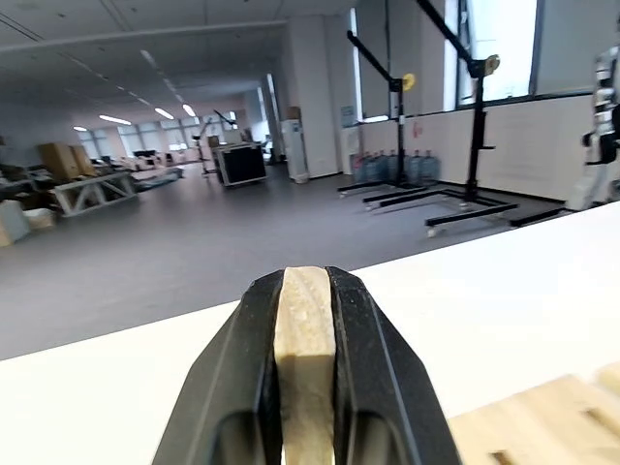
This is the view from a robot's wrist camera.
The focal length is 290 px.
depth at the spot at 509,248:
54 centimeters
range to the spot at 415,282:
48 centimeters
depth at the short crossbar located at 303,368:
6 centimeters
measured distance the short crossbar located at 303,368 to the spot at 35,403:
47 centimeters
